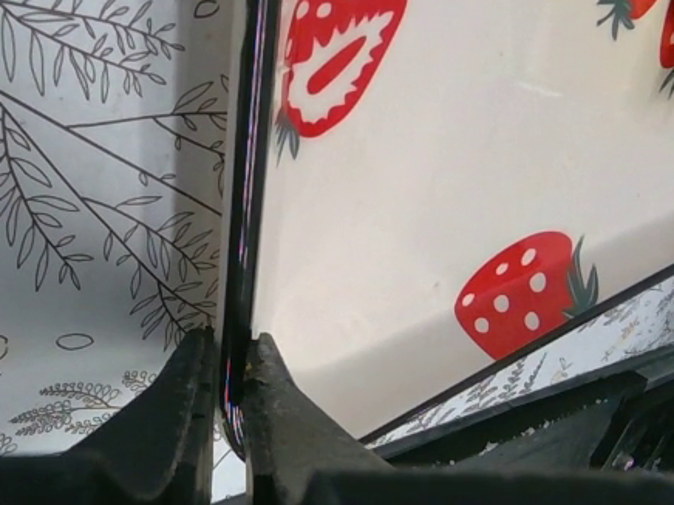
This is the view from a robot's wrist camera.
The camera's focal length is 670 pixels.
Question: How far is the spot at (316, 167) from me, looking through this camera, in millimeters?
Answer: Looks like 150 mm.

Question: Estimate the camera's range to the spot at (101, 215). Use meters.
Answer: That's 0.118 m.

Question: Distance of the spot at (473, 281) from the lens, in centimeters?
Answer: Depth: 22.4 cm.

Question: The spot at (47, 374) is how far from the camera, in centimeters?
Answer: I'd estimate 12.5 cm.

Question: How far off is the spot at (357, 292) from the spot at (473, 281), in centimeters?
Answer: It comes to 5.6 cm.

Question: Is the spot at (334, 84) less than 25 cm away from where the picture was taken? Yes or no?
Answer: yes

